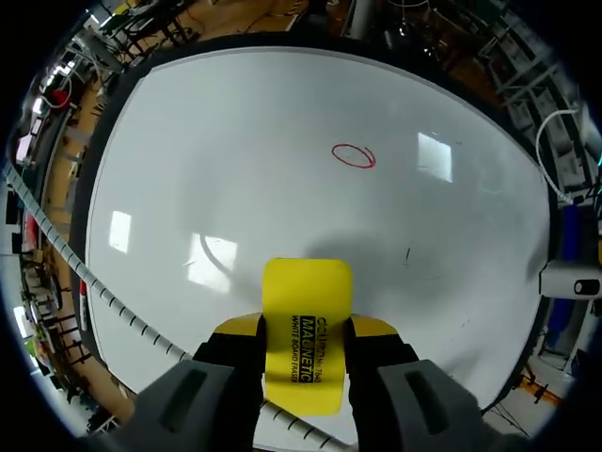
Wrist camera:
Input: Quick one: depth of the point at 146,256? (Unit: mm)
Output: That's 170 millimetres.
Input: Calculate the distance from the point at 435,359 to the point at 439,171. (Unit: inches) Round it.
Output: It's about 9 inches.
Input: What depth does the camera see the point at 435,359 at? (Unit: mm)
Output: The camera is 165 millimetres from the point at 435,359.
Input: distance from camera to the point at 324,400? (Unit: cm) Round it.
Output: It's roughly 8 centimetres from the lens.
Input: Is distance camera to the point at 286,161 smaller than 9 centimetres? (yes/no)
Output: No
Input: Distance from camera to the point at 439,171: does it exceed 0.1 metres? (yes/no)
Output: Yes
